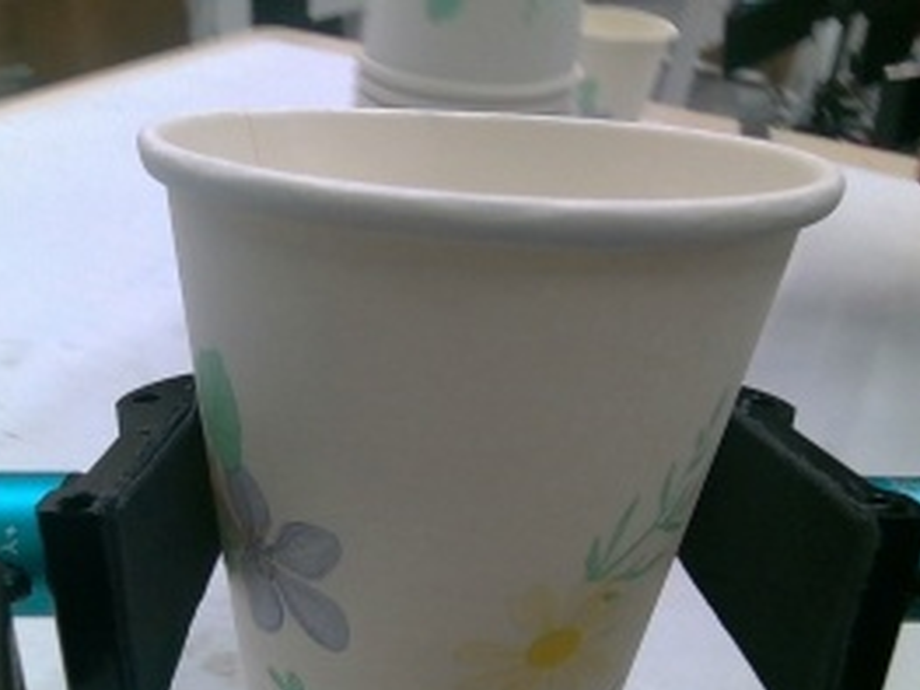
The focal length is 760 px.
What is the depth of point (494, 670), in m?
0.08
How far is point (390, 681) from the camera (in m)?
0.08
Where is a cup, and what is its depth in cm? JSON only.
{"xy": [477, 281], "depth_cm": 5.4}
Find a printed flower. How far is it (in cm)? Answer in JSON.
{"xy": [550, 660], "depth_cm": 7.8}
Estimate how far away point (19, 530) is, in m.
0.08
